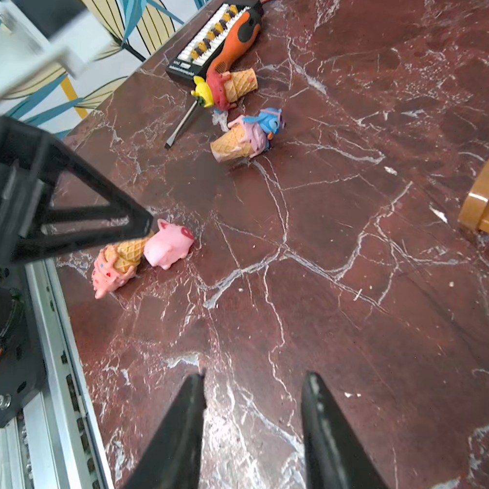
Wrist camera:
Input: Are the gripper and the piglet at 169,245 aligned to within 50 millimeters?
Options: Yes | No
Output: No
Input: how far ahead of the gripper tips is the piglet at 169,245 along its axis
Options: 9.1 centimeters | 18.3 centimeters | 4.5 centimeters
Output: 18.3 centimeters
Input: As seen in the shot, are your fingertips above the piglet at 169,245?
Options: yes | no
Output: no
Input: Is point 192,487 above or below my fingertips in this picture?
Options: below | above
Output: below
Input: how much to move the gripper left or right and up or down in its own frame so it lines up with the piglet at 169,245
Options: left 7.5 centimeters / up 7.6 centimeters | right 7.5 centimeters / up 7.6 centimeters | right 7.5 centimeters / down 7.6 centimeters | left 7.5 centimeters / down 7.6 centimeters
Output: left 7.5 centimeters / down 7.6 centimeters
